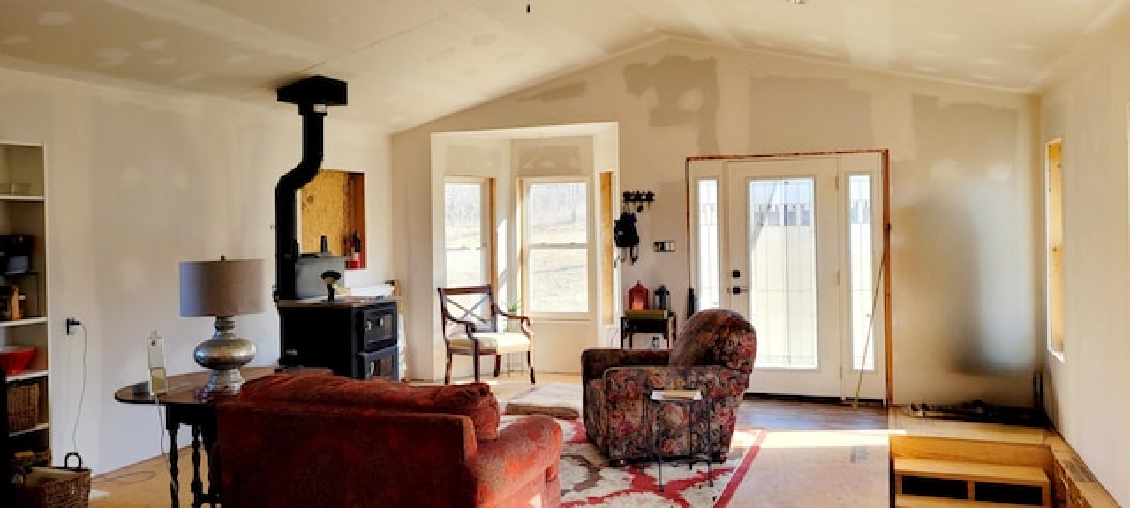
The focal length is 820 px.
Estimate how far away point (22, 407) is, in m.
4.240
